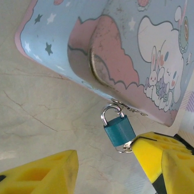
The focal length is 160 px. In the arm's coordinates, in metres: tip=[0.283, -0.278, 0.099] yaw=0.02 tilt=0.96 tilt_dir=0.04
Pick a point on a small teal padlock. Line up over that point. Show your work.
Small teal padlock: at (119, 131)
Spot straight below the gripper: (41, 116)
Error right in the image ~ 0.044 m
Error up in the image ~ -0.021 m
Image right, in the arm's axes = (cos(yaw), sin(yaw)) = (cos(0.02), sin(0.02)) = (1.000, 0.020)
Image up, in the arm's axes = (-sin(yaw), cos(yaw)) = (-0.020, 1.000)
Move = error right * image right + error up * image up = 0.044 * (1.000, 0.020) + (-0.021) * (-0.020, 1.000) = (0.044, -0.020) m
New position = tip + move = (0.283, -0.278) + (0.044, -0.020) = (0.327, -0.298) m
Length of the move = sqrt(0.044**2 + (-0.020)**2) = 0.048 m
Lined up to begin with (within 0.02 m)? 0.048 >= 0.02, so no
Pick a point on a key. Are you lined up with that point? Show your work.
Key: at (129, 145)
Spot straight below the gripper: (41, 116)
Error right in the image ~ 0.053 m
Error up in the image ~ -0.041 m
Image right, in the arm's axes = (cos(yaw), sin(yaw)) = (cos(0.02), sin(0.02)) = (1.000, 0.020)
Image up, in the arm's axes = (-sin(yaw), cos(yaw)) = (-0.020, 1.000)
Move = error right * image right + error up * image up = 0.053 * (1.000, 0.020) + (-0.041) * (-0.020, 1.000) = (0.054, -0.040) m
New position = tip + move = (0.283, -0.278) + (0.054, -0.040) = (0.337, -0.318) m
Length of the move = sqrt(0.054**2 + (-0.040)**2) = 0.067 m
Lined up (within 0.02 m)? 0.067 >= 0.02, so no
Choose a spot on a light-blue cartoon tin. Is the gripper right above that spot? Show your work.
Light-blue cartoon tin: at (132, 48)
Spot straight below the gripper: (41, 116)
Error right in the image ~ 0.023 m
Error up in the image ~ 0.059 m
Image right, in the arm's axes = (cos(yaw), sin(yaw)) = (cos(0.02), sin(0.02)) = (1.000, 0.020)
Image up, in the arm's axes = (-sin(yaw), cos(yaw)) = (-0.020, 1.000)
Move = error right * image right + error up * image up = 0.023 * (1.000, 0.020) + 0.059 * (-0.020, 1.000) = (0.022, 0.059) m
New position = tip + move = (0.283, -0.278) + (0.022, 0.059) = (0.305, -0.219) m
Length of the move = sqrt(0.022**2 + 0.059**2) = 0.063 m
Lined up (within 0.02 m)? 0.063 >= 0.02, so no
